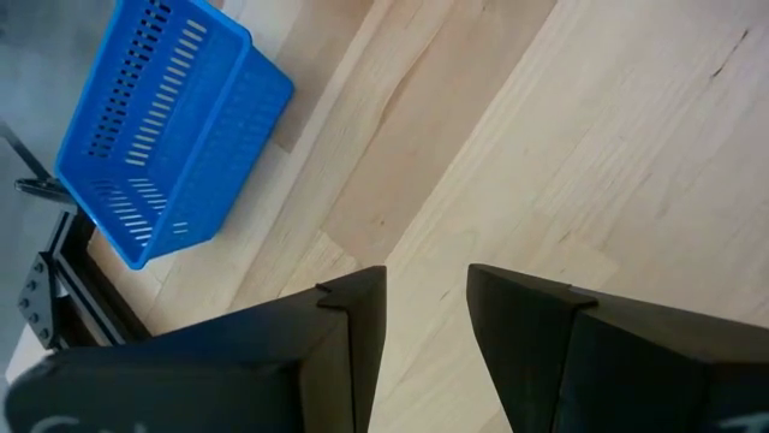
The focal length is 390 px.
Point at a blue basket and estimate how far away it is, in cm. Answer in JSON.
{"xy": [185, 98], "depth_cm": 29.4}
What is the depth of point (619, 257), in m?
0.180
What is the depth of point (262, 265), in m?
0.267
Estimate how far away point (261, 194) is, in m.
0.267
